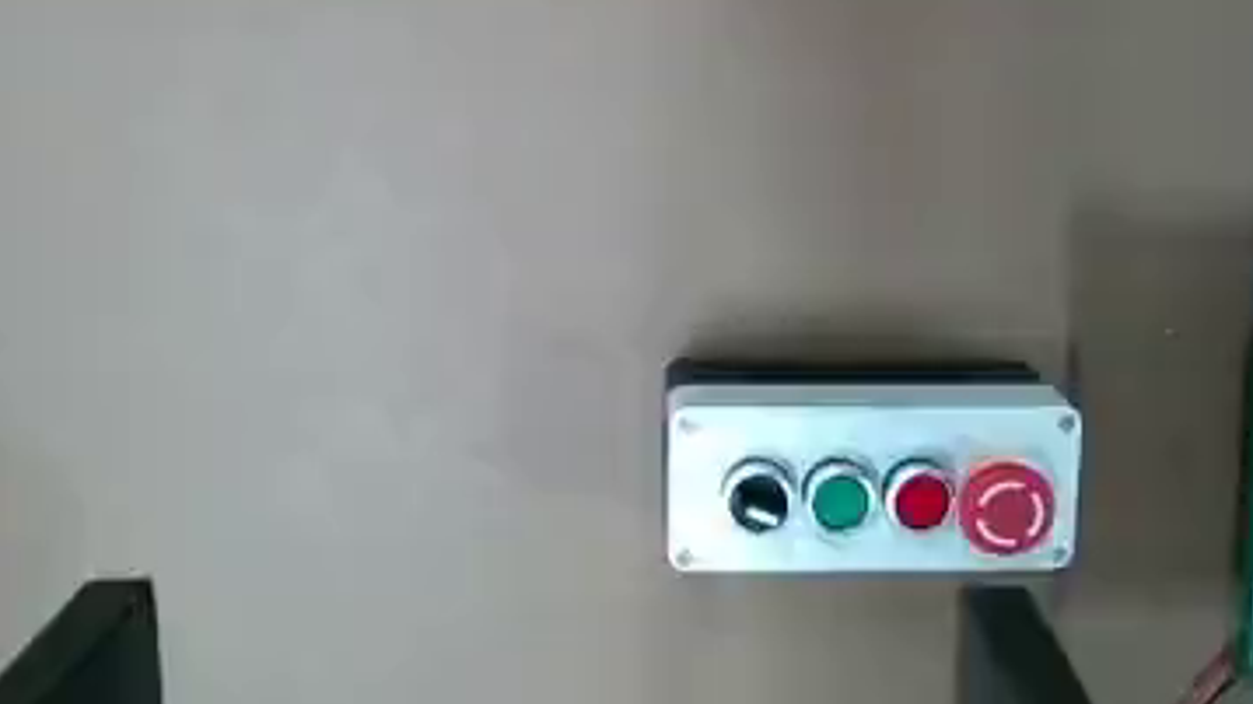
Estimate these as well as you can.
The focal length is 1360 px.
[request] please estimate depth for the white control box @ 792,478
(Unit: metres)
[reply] 0.557
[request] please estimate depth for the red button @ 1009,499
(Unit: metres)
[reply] 0.546
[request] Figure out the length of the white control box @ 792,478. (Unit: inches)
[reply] 6.7
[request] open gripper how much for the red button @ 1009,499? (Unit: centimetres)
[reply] 3.7
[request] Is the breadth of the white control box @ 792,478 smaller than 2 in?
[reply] No.
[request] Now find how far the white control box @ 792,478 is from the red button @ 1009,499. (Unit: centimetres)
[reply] 8.7
